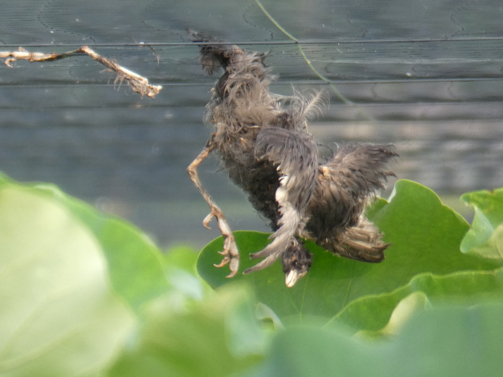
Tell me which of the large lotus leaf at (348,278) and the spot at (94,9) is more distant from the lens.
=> spot at (94,9)
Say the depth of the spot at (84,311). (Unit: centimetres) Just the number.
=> 47.5
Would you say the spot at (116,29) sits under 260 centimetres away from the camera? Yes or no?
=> Yes.
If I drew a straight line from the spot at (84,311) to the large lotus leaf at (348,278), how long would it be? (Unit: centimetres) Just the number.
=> 47.9
